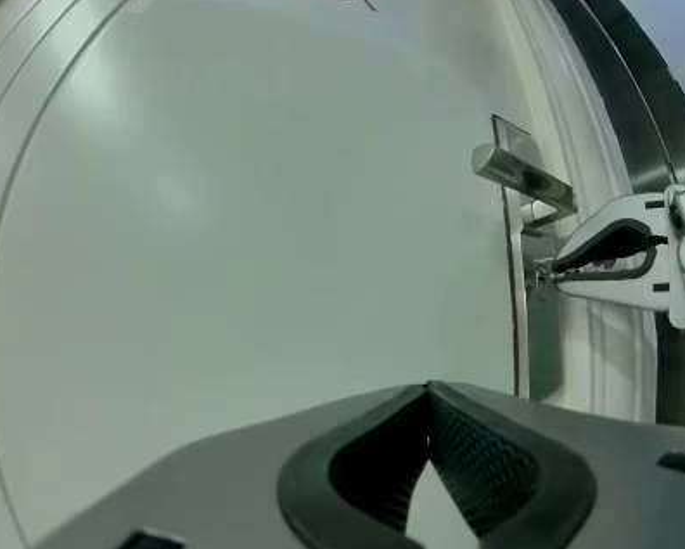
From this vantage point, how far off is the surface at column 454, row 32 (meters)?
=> 0.254 m
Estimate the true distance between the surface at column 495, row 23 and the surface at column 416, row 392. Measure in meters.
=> 0.577 m
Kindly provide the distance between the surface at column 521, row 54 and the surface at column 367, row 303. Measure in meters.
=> 0.470 m
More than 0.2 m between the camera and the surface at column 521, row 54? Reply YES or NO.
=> YES
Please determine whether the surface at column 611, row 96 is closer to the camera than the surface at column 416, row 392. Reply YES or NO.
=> NO
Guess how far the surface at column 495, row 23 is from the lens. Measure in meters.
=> 0.292 m
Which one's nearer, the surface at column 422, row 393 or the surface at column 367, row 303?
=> the surface at column 422, row 393
